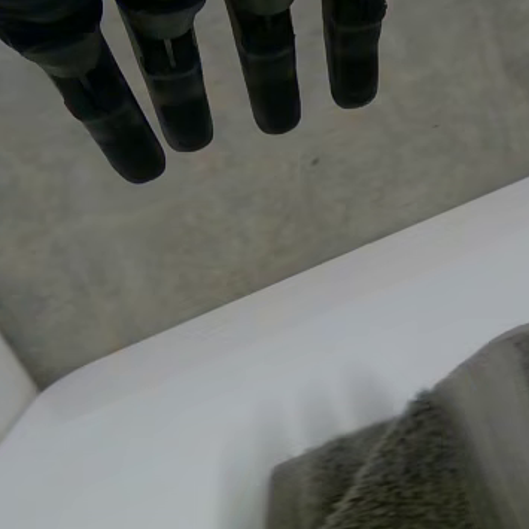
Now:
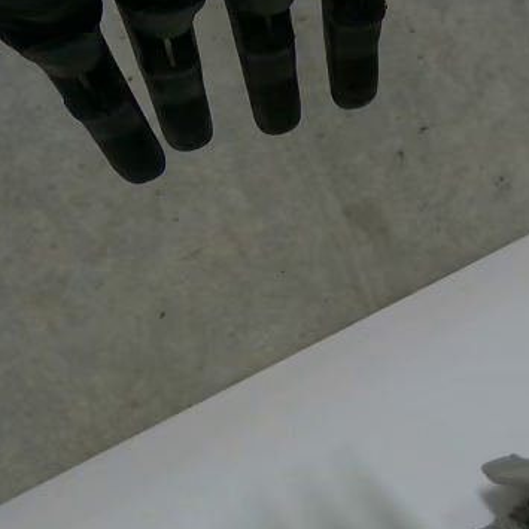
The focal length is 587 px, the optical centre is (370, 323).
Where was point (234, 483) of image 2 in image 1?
[399, 317]
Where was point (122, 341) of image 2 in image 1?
[275, 187]
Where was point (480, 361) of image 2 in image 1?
out of view
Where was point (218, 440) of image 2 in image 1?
[371, 283]
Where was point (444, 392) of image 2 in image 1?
out of view
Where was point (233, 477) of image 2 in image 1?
[396, 312]
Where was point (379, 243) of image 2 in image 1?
out of view
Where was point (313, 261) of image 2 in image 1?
[467, 117]
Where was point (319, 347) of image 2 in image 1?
[465, 209]
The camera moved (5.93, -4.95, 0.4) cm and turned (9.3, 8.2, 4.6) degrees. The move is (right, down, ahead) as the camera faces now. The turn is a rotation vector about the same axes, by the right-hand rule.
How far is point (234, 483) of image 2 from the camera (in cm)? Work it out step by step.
In image 1: (399, 317)
Lens distortion: small
With the camera's turn undone = (399, 317) rotated by (-9.3, -8.2, -4.6) degrees = (318, 414)
Disparity in x = 318 - 234 = 84 px
Pixels from centre = 318 - 370 = -52 px
Depth = (focal length * move right - pixels from centre * move ahead) / disparity = (587 * 5.93 - (-52) * 0.4) / 84 = (3480.91 - (-20.8)) / 84 = 3501.71 / 84 = 41.7 cm
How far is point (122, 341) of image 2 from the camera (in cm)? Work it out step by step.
In image 1: (275, 187)
Lens distortion: small
With the camera's turn undone = (275, 187) rotated by (-9.3, -8.2, -4.6) degrees = (182, 293)
Disparity in x = 182 - 122 = 60 px
Pixels from centre = 182 - 370 = -188 px
Depth = (focal length * move right - pixels from centre * move ahead) / disparity = (587 * 5.93 - (-188) * 0.4) / 60 = (3480.91 - (-75.2)) / 60 = 3556.11 / 60 = 59.3 cm
